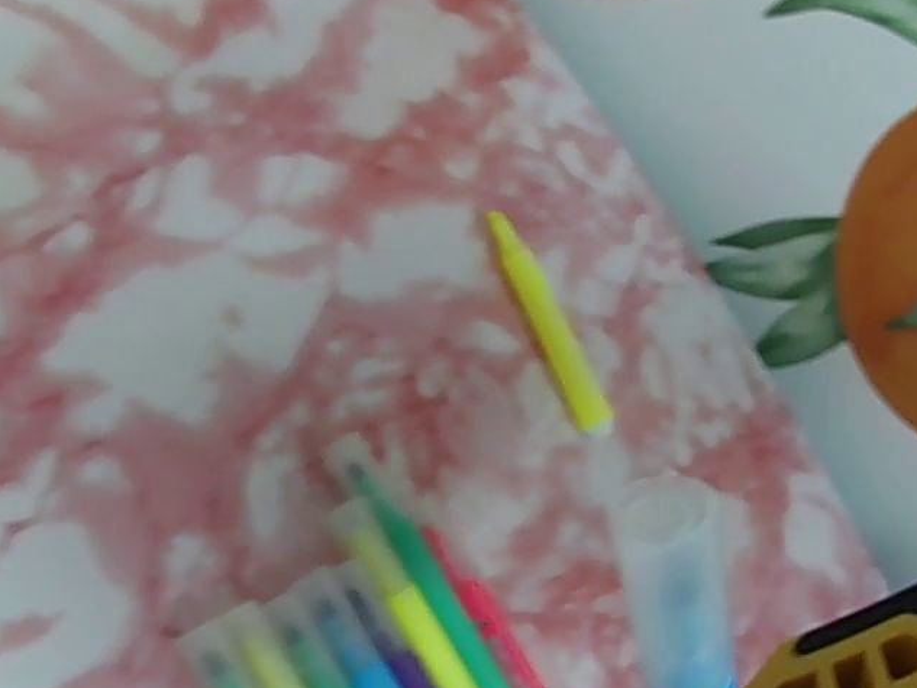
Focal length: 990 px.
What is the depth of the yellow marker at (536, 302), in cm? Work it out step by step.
True size ≈ 12.0 cm
Edges: (493, 212), (601, 433)
Size in pixels = √((601 - 493)² + (433 - 212)²) = 246 px
Depth = focal length · true size / size in pixels = 990 · 12.0 / 246 = 48.3 cm
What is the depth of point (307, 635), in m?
0.300
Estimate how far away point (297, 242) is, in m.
0.389
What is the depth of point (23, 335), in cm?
29.0
